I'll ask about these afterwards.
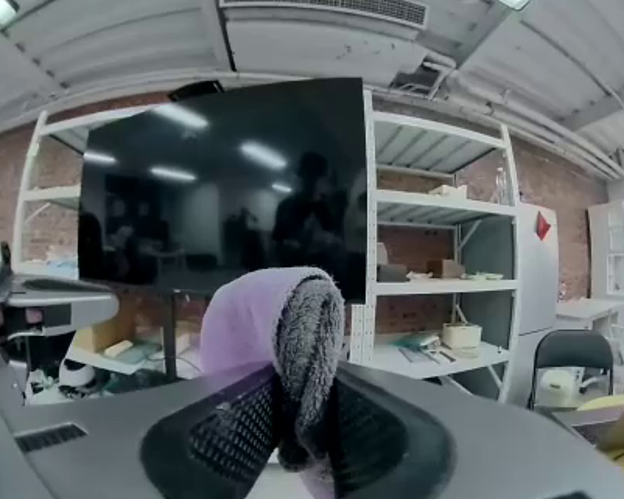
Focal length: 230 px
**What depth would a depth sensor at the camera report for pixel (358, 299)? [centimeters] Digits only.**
66

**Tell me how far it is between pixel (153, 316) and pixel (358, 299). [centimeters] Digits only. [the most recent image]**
166

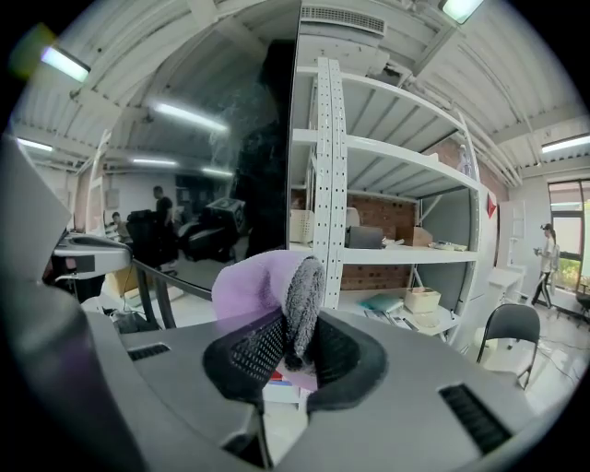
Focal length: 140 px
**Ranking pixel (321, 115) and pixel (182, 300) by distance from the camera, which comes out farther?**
pixel (182, 300)

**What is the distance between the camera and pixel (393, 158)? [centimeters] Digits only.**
45

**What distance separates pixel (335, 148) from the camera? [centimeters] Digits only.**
44

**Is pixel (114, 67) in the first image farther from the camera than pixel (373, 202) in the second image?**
Yes.

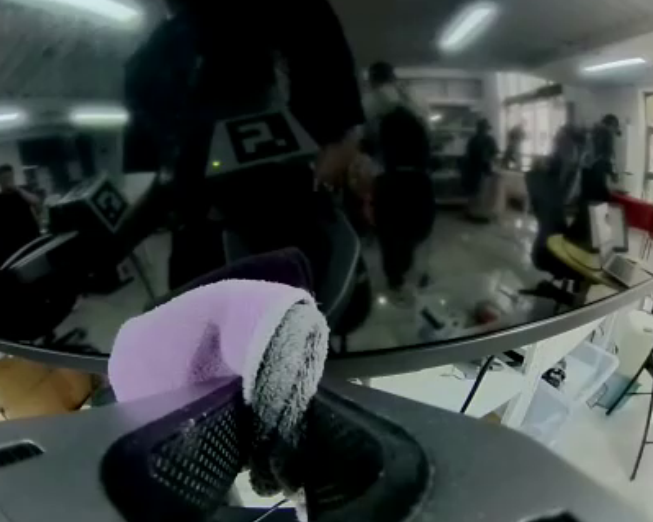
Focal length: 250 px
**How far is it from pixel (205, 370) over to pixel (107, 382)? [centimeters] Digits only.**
85

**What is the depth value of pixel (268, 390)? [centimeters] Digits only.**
8

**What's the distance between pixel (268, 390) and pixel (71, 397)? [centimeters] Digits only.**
81

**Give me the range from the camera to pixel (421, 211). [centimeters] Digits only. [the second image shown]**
103

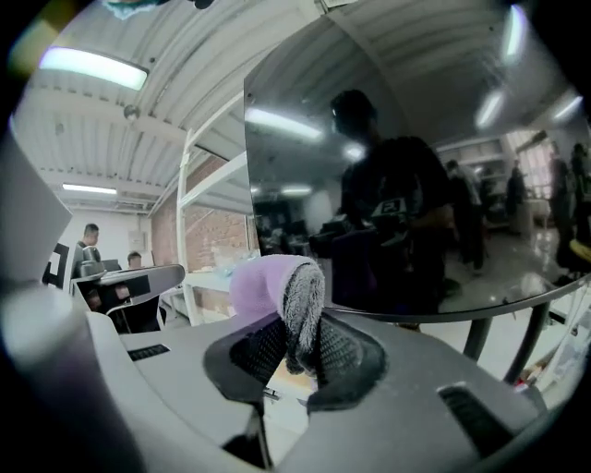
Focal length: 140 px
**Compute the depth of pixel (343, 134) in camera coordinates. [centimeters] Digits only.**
17

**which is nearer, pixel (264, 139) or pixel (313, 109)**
pixel (313, 109)

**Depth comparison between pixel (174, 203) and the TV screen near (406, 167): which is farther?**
pixel (174, 203)

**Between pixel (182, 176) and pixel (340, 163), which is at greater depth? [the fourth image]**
pixel (182, 176)

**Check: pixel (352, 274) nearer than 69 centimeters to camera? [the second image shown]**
No.

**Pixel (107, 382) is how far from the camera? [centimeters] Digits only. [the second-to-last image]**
54

